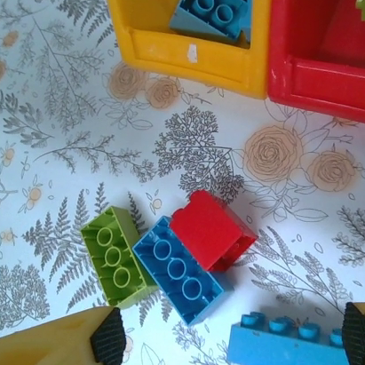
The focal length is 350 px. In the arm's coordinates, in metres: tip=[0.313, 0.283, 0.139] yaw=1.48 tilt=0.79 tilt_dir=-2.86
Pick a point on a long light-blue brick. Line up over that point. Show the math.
Long light-blue brick: at (293, 357)
Going straight down, the gripper lands at: (304, 302)
Gap right in the picture ≈ -0.003 m
Gap up in the picture ≈ -0.024 m
Picture right, in the arm's axes = (cos(yaw), sin(yaw)) = (cos(1.48), sin(1.48)) = (0.091, 0.996)
Picture up, in the arm's axes = (-sin(yaw), cos(yaw)) = (-0.996, 0.091)
Move = gap right × picture right + gap up × picture up = -0.003 × (0.091, 0.996) + (-0.024) × (-0.996, 0.091) = (0.024, -0.005) m
Target = tip + move = (0.313, 0.283) + (0.024, -0.005) = (0.337, 0.278) m
Length of the move = √(0.024² + (-0.005)²) = 0.025 m
Lined up to begin with (within 0.02 m)? 0.025 ≥ 0.02, so no
